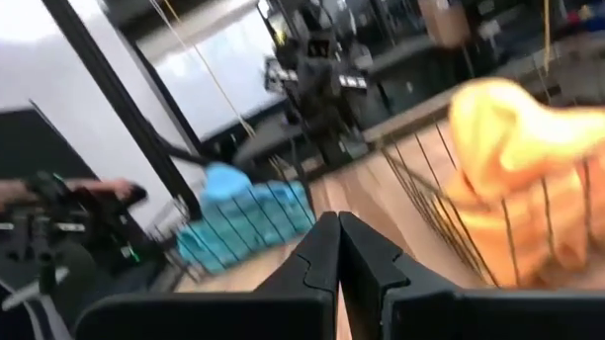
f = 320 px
Q1. Figure out whether the surface at (277, 129) or the surface at (230, 85) is nearer the camera.
A1. the surface at (277, 129)

Q2. Determine the distance from the surface at (230, 85) to the surface at (25, 7).
A2. 173 centimetres

Q3. what is distance of the surface at (246, 41) to the camera
A3. 345 centimetres

Q4. Is it the case that the surface at (25, 7) lies farther from the camera than the surface at (325, 233)?
A4. yes

Q5. Less than 100 centimetres from the camera: is that where the surface at (448, 161) is?
A5. yes

